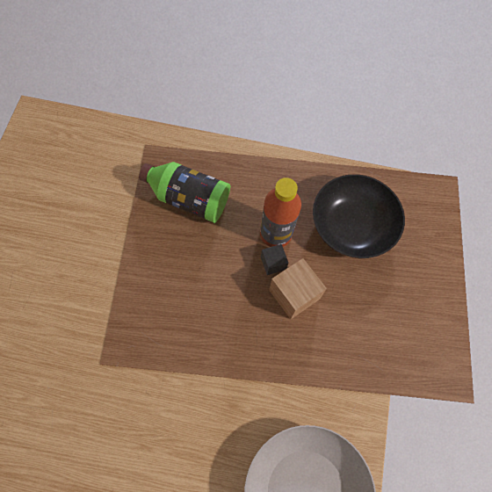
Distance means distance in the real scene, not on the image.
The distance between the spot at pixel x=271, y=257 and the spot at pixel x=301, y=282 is 0.07 m.
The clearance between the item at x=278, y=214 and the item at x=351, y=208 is 0.03 m.
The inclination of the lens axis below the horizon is 68 deg.
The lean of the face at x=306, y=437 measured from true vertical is 44 deg.
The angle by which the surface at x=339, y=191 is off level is 47 deg.
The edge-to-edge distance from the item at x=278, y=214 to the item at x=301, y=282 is 0.05 m.
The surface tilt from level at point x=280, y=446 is 44 deg.
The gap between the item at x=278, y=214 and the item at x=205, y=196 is 0.07 m.
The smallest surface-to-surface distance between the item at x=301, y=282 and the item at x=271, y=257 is 0.01 m.
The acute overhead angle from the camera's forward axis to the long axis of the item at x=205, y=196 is 72 deg.
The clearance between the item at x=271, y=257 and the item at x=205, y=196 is 0.09 m.
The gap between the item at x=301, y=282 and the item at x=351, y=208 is 0.05 m.
